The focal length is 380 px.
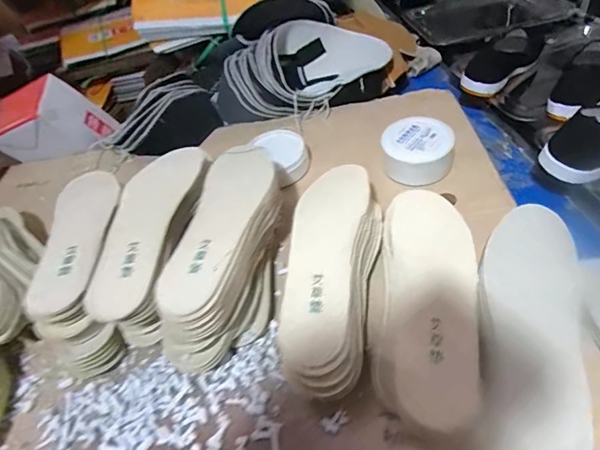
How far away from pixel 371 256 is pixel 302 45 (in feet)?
1.60

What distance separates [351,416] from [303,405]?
51mm

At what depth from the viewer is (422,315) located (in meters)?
0.35

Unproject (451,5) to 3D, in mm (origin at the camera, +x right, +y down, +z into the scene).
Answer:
(485, -700, 1165)

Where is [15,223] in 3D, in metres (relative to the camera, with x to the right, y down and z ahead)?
(-0.449, -0.003, 0.628)

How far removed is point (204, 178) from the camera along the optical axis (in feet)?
1.58

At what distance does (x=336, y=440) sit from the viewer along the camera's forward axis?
0.36m

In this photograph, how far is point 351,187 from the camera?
1.533 ft

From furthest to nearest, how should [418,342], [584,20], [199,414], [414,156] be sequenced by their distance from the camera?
[584,20], [414,156], [199,414], [418,342]

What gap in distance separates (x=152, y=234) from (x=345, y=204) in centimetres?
22.4

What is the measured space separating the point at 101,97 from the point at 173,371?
44.28 inches

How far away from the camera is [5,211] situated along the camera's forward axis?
65.3 centimetres

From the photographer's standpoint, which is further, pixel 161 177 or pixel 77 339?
pixel 161 177

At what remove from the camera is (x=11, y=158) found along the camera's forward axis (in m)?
0.80

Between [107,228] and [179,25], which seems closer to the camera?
[107,228]

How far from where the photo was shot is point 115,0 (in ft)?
4.19

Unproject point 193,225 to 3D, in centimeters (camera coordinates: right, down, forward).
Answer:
(-11.7, 0.0, 42.9)

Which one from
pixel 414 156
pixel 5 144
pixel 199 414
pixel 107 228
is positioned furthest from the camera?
pixel 5 144

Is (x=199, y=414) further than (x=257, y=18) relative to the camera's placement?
No

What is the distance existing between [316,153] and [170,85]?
318 millimetres

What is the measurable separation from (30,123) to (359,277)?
677mm

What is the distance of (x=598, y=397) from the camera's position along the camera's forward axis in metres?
0.33

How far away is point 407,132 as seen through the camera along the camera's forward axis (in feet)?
1.78
